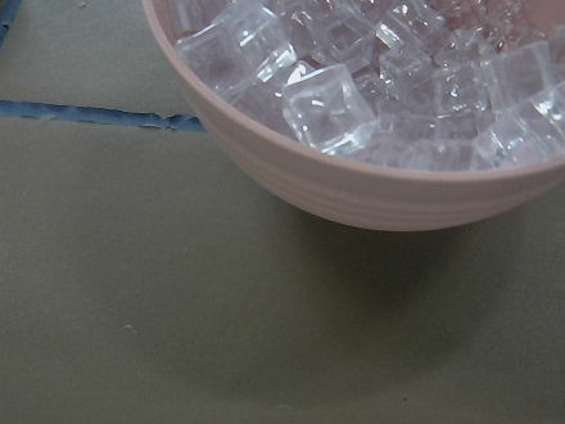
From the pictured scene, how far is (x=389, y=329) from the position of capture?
255 mm

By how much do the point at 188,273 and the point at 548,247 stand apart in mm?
167

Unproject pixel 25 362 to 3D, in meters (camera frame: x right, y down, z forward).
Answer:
(-0.106, 0.062, 0.243)

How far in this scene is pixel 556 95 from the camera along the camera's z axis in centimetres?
20.3

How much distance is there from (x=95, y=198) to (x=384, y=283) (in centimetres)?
14.1

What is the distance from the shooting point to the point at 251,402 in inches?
9.36

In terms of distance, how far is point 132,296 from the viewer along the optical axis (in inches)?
10.24

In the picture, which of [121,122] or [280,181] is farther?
[121,122]

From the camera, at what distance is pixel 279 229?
0.915ft

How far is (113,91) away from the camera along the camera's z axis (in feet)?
1.045

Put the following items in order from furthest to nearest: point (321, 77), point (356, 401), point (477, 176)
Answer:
1. point (356, 401)
2. point (321, 77)
3. point (477, 176)

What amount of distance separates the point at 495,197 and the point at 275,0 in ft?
0.447

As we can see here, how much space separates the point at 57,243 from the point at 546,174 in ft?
0.674

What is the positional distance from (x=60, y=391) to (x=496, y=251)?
0.199 metres

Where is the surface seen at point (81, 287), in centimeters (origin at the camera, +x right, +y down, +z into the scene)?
(-8.8, 3.3, 26.1)

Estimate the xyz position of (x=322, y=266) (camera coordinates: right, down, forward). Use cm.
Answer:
(1.8, 2.5, 27.0)

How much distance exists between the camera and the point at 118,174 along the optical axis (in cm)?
29.2

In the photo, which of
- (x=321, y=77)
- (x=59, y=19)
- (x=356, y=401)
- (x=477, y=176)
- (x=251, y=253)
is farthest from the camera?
(x=59, y=19)

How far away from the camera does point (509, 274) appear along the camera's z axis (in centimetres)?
27.0

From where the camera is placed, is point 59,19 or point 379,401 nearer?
point 379,401

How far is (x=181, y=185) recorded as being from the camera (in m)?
0.290

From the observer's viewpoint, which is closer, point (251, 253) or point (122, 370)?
point (122, 370)
